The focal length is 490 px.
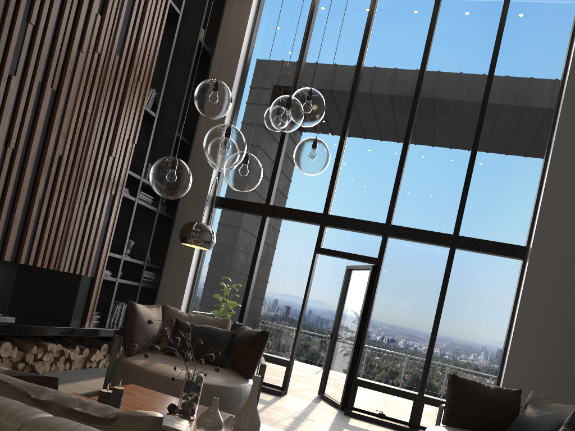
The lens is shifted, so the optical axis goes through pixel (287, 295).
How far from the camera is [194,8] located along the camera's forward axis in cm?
679

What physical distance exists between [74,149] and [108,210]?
841 millimetres

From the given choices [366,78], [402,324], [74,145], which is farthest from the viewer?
[366,78]

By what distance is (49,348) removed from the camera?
190 inches

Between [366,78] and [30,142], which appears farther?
[366,78]

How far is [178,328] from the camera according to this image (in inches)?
201

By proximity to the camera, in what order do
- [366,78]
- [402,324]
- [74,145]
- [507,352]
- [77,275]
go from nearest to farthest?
1. [74,145]
2. [77,275]
3. [507,352]
4. [402,324]
5. [366,78]

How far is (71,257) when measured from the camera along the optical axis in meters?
5.12

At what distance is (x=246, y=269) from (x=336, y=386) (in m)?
2.08

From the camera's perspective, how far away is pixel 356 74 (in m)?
6.72

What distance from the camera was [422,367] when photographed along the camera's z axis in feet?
20.5

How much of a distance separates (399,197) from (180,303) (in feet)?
11.0

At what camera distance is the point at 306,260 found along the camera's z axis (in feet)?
22.3

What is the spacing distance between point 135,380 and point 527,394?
4308mm

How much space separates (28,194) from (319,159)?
9.54 feet

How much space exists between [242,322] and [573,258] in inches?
164

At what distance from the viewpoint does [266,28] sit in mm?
7291

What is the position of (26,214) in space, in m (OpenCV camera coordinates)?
(-2.38, -0.74, 4.48)

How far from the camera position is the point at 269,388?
6568 millimetres

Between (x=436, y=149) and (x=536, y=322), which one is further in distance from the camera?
(x=436, y=149)

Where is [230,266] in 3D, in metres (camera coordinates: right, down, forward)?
(-0.82, -0.42, 7.11)

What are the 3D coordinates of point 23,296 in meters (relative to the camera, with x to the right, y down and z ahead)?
(-2.74, 0.01, 5.12)

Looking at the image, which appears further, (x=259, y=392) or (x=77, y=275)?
(x=77, y=275)
